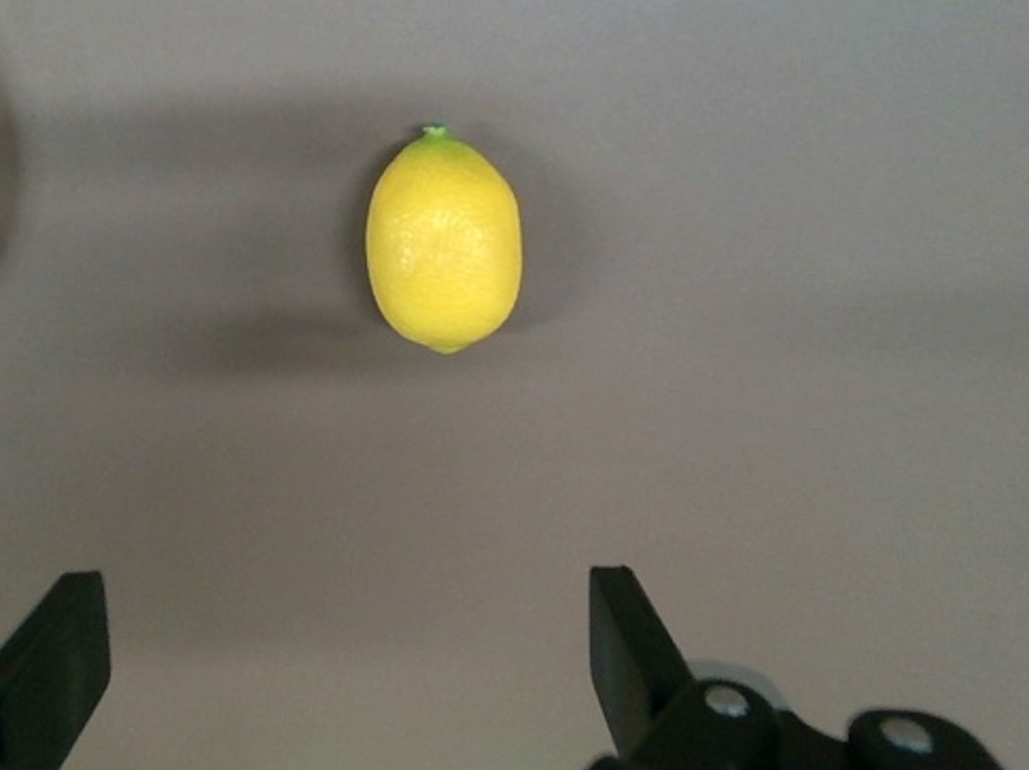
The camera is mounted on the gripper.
- Measure longest side of the lemon.
A: 173 millimeters B: 25 millimeters C: 91 millimeters D: 48 millimeters
- C
- For my lab report, what is the width of the lemon?
A: 61 millimeters B: 30 millimeters
- A
- So how far away from us is the lemon in this picture?
A: 309 millimeters B: 144 millimeters
- A
